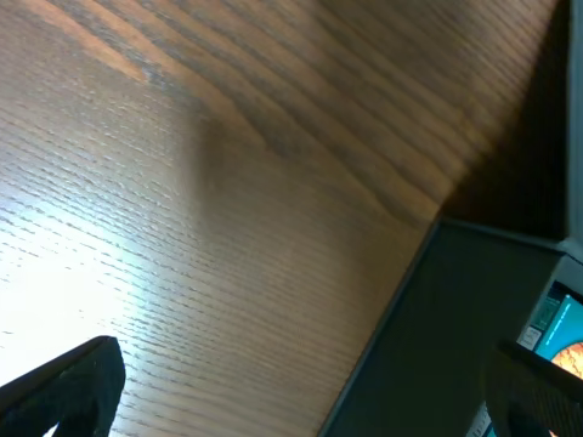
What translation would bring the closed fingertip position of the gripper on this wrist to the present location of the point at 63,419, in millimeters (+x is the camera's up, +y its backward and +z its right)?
(-5, 20, -45)

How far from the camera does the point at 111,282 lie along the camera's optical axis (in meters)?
0.188

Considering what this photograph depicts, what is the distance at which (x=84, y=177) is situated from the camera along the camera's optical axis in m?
0.178

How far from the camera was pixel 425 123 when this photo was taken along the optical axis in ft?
0.702

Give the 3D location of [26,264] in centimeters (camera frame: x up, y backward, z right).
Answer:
(-2.0, -17.8, -11.9)

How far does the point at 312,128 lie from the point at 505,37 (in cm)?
12.5

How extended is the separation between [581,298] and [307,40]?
0.200 m

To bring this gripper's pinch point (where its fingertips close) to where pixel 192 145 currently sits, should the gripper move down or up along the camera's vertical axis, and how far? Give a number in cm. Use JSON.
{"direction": "up", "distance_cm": 6.8}

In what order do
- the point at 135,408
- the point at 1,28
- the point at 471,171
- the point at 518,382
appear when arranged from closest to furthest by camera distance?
the point at 518,382, the point at 1,28, the point at 135,408, the point at 471,171

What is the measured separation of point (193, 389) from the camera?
0.679 feet

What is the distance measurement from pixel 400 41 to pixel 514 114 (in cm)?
8.4

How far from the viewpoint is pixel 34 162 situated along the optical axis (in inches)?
6.77

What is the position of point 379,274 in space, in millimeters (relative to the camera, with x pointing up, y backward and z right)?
(-32, -223, 50)

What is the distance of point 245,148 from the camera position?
0.632 ft

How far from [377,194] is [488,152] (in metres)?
0.075

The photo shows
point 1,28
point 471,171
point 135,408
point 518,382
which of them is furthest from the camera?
point 471,171

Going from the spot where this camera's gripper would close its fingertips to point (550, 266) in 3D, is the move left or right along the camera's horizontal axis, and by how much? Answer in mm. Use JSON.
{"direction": "right", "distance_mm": 103}

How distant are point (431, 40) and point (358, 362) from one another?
0.601 feet

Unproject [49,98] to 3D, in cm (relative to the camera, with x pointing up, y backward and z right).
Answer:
(5.1, -16.9, -10.3)

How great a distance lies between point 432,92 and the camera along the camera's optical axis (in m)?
0.212

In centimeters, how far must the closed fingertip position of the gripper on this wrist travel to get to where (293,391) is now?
14.1

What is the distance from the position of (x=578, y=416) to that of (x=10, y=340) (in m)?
0.213

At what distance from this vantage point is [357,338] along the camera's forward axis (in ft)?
0.742

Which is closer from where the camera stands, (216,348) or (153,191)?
(153,191)

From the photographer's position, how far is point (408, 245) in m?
0.224

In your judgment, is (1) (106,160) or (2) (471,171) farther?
(2) (471,171)
